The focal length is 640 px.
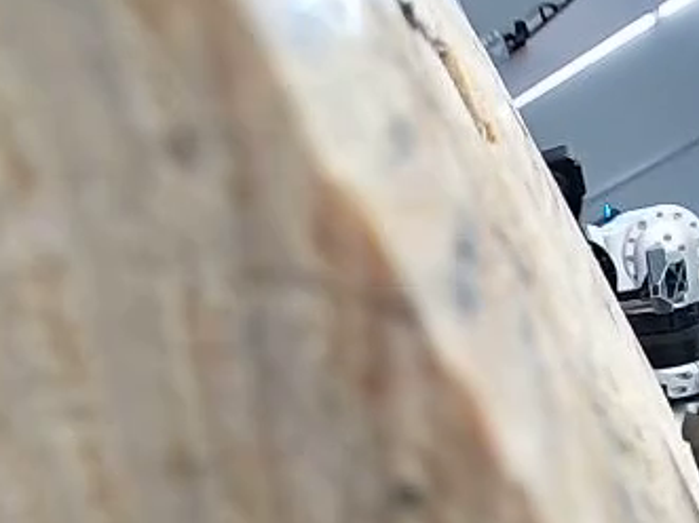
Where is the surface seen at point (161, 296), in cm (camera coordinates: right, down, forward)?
(-1.2, 0.2, 4.3)

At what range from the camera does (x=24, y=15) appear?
4.5cm

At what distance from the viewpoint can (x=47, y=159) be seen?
1.75 inches

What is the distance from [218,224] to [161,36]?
0.01 meters

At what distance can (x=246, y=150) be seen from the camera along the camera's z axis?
0.04 meters

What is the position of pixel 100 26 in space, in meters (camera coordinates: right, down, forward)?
(-0.015, -0.014, 0.044)

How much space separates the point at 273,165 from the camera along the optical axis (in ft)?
0.14

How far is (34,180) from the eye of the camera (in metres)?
0.04

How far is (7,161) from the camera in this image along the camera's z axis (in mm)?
45

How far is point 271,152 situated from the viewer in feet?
0.14

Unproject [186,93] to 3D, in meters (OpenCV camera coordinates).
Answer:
(-0.010, -0.010, 0.043)

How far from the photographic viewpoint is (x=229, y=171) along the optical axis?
42 mm

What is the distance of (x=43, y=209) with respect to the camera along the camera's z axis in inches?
1.75
